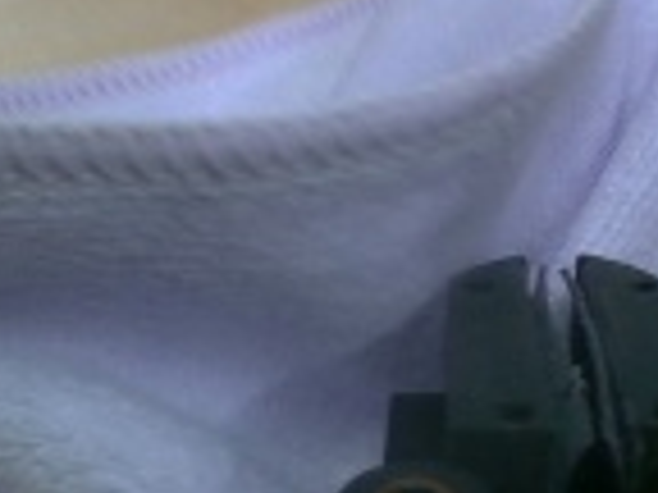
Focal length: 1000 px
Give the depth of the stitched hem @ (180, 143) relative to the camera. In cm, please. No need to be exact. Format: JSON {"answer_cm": 9}
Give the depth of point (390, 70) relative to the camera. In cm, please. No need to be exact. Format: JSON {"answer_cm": 17}
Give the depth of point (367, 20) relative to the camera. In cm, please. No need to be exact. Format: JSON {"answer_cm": 19}
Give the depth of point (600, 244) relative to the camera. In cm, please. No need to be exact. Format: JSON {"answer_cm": 14}
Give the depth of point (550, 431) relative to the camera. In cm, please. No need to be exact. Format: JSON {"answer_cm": 8}
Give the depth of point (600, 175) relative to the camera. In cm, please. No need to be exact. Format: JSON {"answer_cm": 14}
